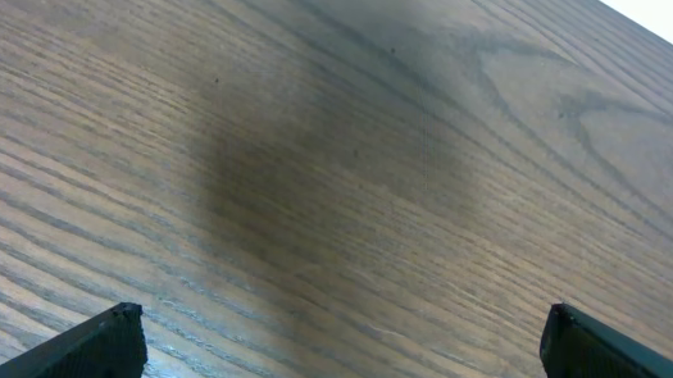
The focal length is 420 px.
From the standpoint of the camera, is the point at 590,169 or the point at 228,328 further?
the point at 590,169

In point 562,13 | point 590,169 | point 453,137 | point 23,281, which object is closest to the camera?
point 23,281

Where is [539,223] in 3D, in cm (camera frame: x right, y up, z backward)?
(12.7, -2.2, -26.0)

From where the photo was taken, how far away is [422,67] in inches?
10.28

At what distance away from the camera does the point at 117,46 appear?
0.219m

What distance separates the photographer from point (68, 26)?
215 millimetres

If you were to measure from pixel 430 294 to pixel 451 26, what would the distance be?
17.3 centimetres

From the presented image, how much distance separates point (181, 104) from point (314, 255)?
108 millimetres

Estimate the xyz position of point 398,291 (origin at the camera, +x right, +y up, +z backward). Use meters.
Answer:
(0.034, -0.056, -0.230)

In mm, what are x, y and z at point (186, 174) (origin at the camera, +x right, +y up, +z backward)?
(-78, 7, -215)

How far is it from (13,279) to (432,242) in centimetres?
20.9

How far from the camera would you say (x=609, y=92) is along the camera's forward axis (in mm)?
294

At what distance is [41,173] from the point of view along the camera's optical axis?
0.199 m

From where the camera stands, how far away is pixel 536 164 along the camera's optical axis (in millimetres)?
268

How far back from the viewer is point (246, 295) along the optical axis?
21.1cm

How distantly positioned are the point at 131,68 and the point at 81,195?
71mm

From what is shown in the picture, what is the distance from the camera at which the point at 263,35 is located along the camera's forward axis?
0.787 ft

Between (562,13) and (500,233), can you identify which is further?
(562,13)

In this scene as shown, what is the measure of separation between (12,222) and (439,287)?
0.218 metres

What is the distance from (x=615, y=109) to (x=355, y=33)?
0.641ft

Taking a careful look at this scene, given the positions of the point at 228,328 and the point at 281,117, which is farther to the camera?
the point at 281,117

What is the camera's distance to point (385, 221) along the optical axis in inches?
9.30

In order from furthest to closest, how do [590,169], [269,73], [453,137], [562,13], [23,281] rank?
[562,13], [590,169], [453,137], [269,73], [23,281]
